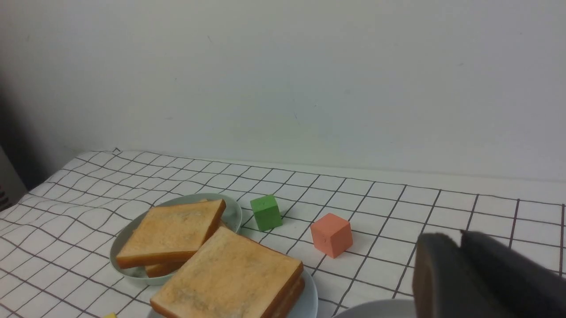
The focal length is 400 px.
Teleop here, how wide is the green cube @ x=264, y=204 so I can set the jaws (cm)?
Roughly 3.5 cm.
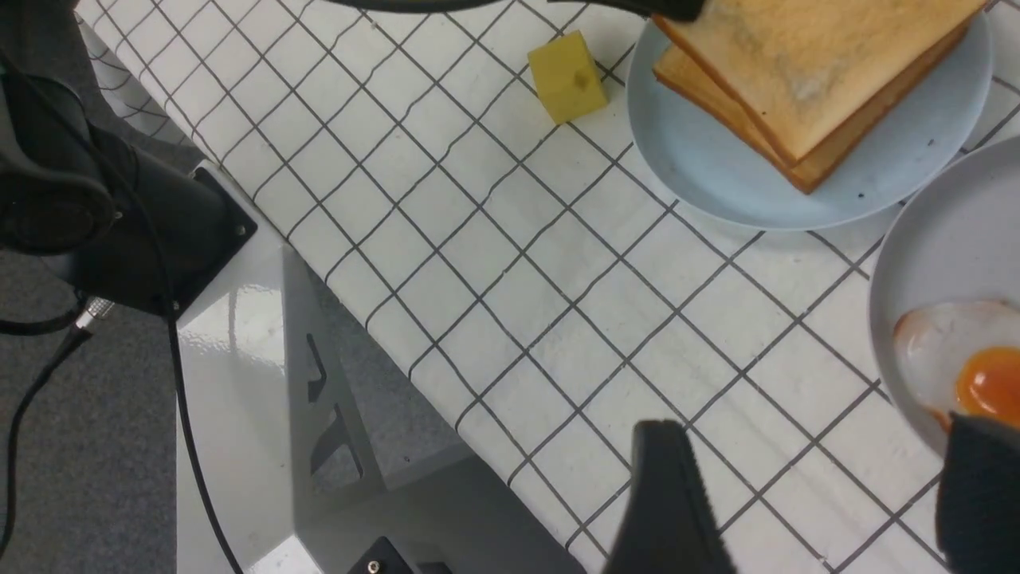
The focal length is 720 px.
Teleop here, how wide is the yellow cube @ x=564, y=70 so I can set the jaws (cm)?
Roughly 3.8 cm.
